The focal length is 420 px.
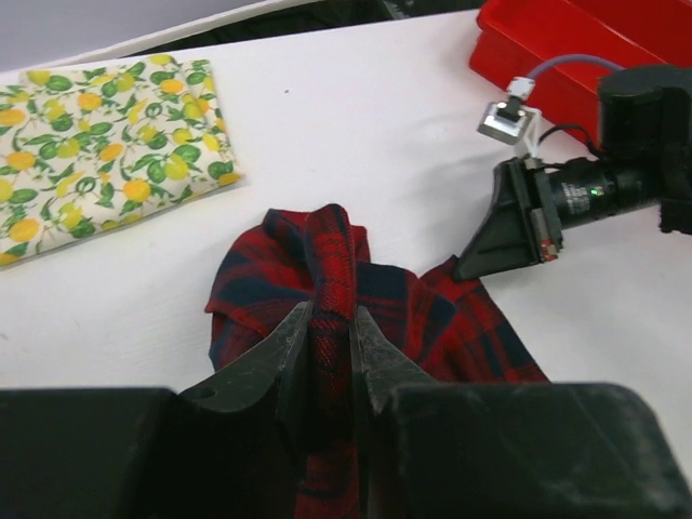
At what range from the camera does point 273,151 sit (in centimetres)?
46.7

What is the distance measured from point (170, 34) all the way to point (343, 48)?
0.705 feet

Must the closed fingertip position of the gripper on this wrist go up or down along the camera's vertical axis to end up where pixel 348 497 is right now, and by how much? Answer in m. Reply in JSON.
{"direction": "down", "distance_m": 0.056}

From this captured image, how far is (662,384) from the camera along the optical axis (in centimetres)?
44.3

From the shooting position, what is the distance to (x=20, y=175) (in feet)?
1.266

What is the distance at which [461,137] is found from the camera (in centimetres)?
52.5

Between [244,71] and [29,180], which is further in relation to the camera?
[244,71]

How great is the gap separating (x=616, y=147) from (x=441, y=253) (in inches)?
7.24

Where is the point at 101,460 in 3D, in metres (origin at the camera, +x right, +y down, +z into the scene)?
(-0.018, 0.014, 0.031)

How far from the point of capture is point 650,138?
1.101ft

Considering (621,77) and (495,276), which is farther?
(495,276)

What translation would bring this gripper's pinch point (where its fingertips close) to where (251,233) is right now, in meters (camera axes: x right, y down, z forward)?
(-0.085, -0.046, 0.243)

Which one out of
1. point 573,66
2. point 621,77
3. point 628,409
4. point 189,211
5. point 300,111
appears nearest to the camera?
point 628,409

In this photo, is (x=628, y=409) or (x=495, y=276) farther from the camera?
(x=495, y=276)

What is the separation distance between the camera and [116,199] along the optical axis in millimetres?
381

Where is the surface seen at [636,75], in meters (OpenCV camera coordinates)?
(0.231, -0.153, 0.336)

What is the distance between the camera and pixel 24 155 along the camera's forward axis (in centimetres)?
39.5

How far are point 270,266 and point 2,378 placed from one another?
0.232 meters

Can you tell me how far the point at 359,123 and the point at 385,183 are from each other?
86 mm

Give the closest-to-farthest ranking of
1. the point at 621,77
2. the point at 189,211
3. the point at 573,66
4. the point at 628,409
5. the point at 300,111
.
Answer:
the point at 628,409
the point at 621,77
the point at 189,211
the point at 300,111
the point at 573,66

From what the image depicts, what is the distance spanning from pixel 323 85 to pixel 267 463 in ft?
1.709

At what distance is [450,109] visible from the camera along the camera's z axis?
54.1 centimetres

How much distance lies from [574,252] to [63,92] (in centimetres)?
58.5

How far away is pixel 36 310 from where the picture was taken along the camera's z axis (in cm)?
36.0

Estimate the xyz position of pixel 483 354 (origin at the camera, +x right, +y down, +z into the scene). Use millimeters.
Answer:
(127, 83, 398)

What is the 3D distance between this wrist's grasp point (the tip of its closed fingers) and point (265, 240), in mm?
250

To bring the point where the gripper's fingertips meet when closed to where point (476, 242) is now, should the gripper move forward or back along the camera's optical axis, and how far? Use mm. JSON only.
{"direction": "forward", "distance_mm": 262}
